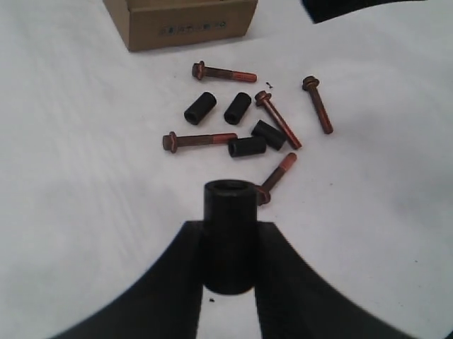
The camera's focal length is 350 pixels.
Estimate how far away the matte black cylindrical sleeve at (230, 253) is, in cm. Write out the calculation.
Real span ≈ 3.6 cm
Edge pixels: (230, 179), (230, 294)
Apparent span = 294 - 179 = 115 px
Depth = focal length · real span / apparent span = 350 · 3.6 / 115 = 11.0 cm
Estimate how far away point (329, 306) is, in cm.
6.9
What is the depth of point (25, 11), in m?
0.385
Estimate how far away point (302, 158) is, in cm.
37.1
